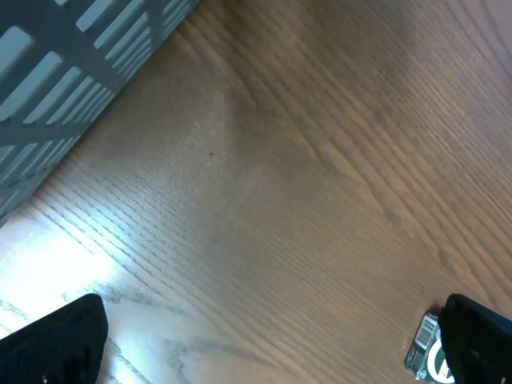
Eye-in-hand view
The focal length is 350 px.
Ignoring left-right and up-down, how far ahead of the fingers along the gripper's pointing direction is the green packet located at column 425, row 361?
17.3 centimetres

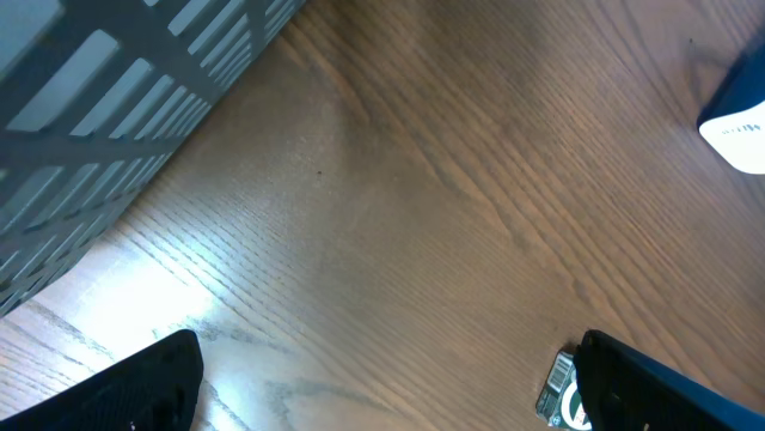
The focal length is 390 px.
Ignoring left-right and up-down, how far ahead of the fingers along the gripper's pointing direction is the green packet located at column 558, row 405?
17.2 centimetres

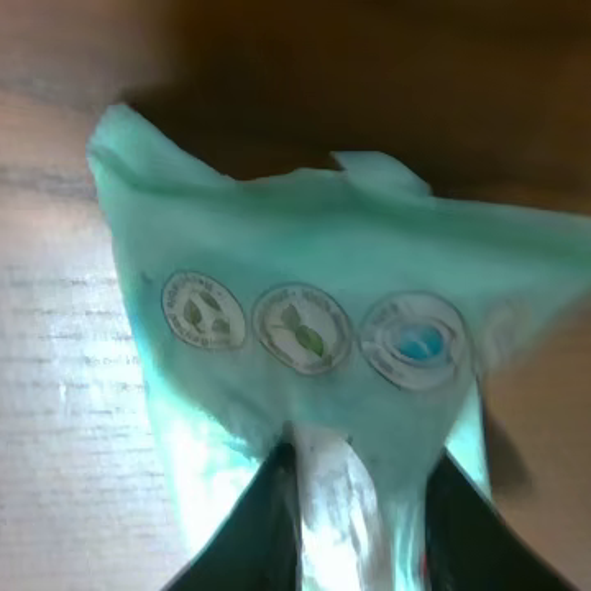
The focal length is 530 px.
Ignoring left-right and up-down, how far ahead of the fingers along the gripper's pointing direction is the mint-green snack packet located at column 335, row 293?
1.2 centimetres

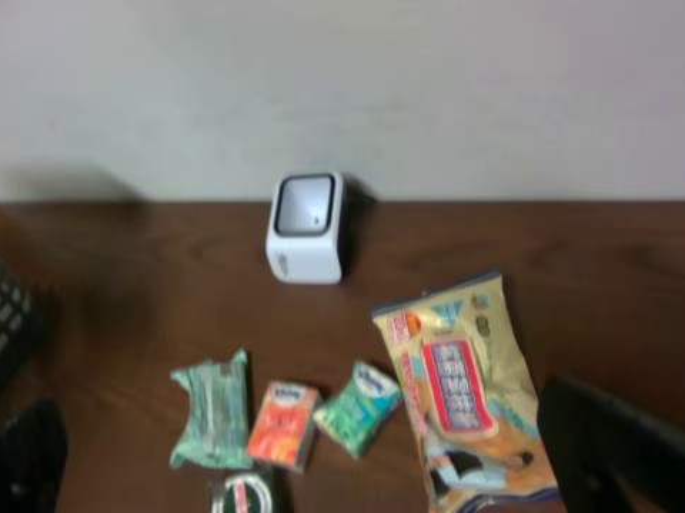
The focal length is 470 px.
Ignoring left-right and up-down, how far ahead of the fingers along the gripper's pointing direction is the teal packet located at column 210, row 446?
24.8 centimetres

